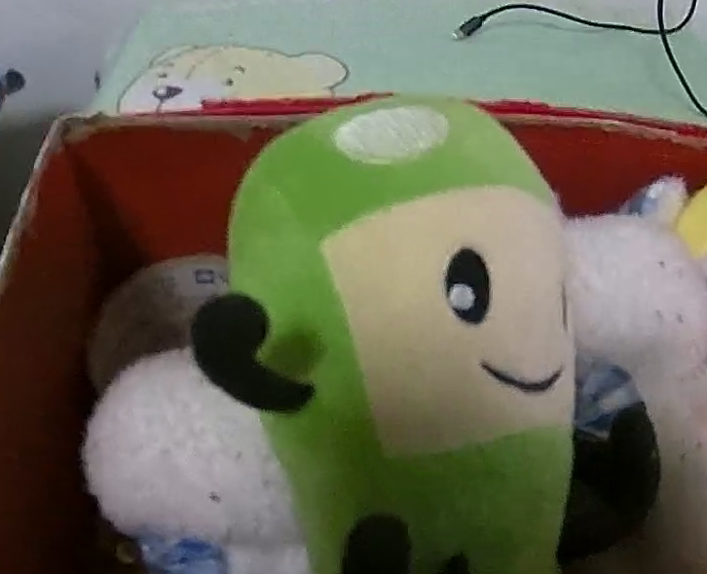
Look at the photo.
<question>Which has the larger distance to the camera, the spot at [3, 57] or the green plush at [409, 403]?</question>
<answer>spot at [3, 57]</answer>
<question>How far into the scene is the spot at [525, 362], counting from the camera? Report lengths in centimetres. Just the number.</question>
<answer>14.0</answer>
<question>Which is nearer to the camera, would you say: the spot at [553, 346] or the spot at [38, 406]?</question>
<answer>spot at [553, 346]</answer>
